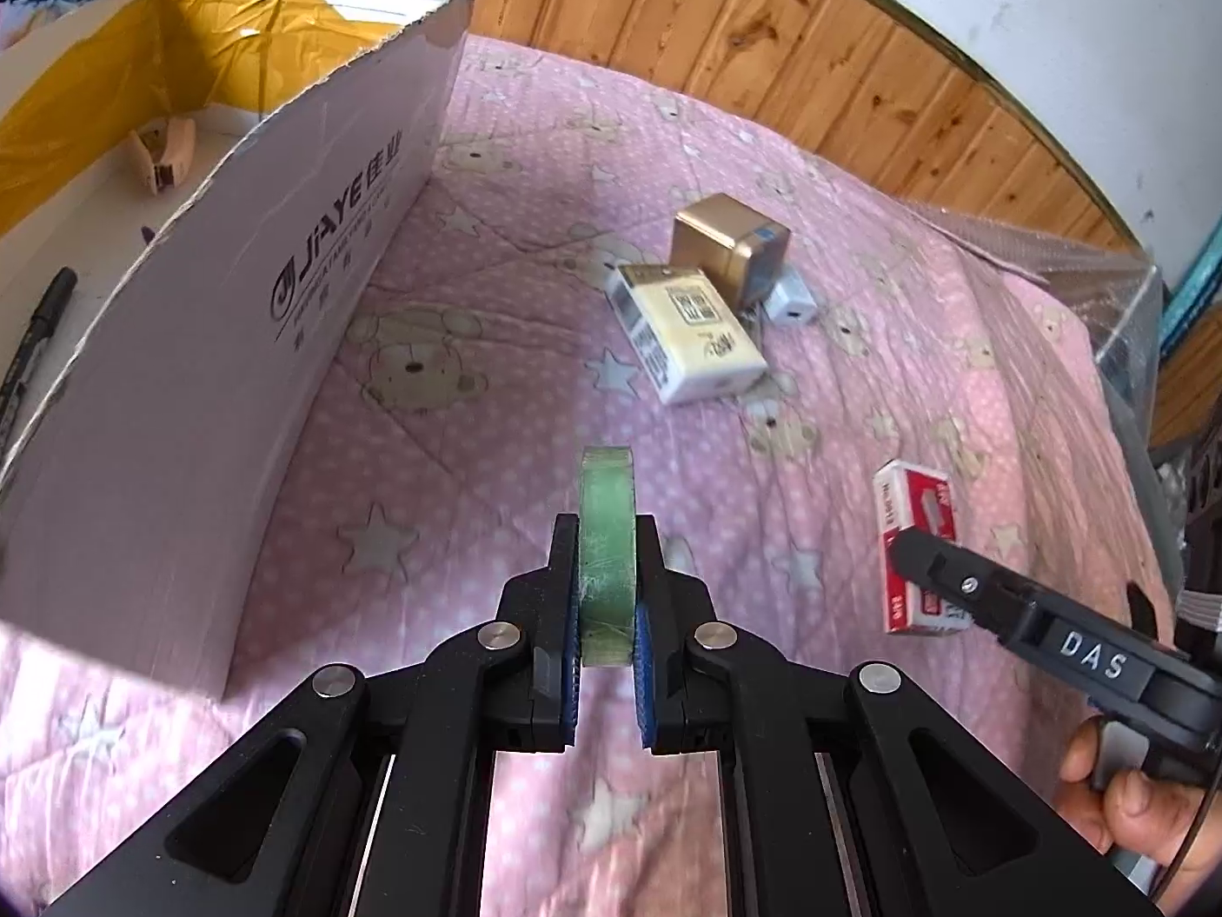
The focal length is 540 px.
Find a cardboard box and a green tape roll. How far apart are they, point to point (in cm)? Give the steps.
Cardboard box: pixel (189, 355), depth ≈ 8.2 cm
Green tape roll: pixel (608, 476), depth ≈ 10.4 cm
Gap across the image ≈ 8.5 cm
Depth gap = 10.4 - 8.2 = 2.2 cm
Total distance = √(gap across the image² + depth gap²) = √(8.5² + 2.2²) = 8.8 cm
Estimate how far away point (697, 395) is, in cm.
25.1
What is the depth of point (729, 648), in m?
0.077
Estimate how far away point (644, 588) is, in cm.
9.2
